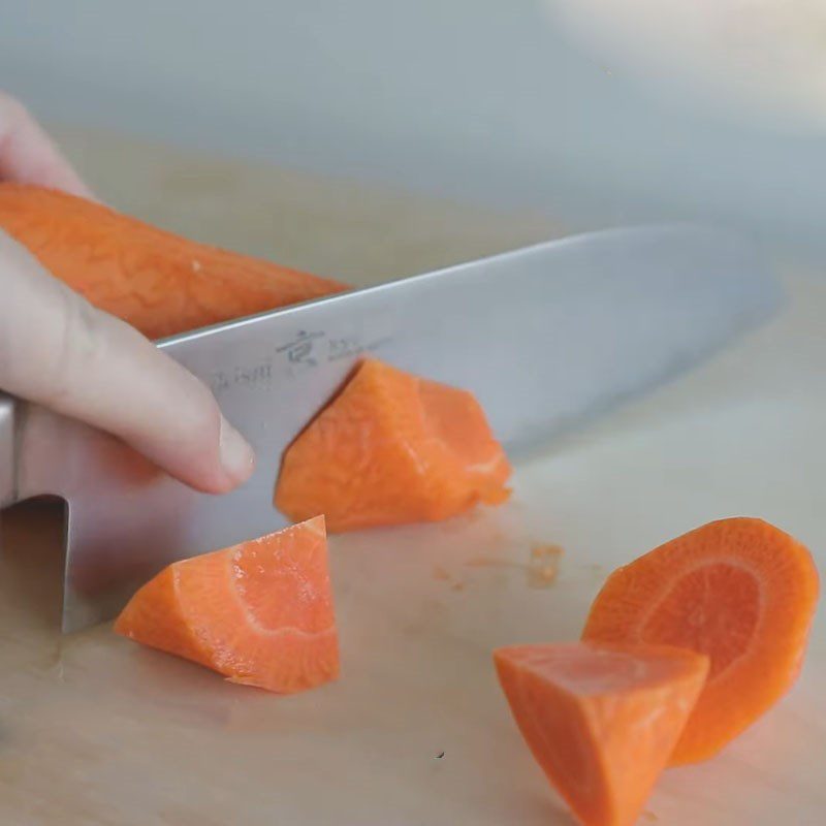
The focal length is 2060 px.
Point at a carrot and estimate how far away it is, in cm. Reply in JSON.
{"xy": [719, 620], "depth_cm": 33.7}
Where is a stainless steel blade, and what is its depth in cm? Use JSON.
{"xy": [416, 324], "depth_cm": 39.7}
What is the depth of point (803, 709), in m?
0.35
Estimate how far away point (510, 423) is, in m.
0.41
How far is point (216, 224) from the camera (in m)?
0.51
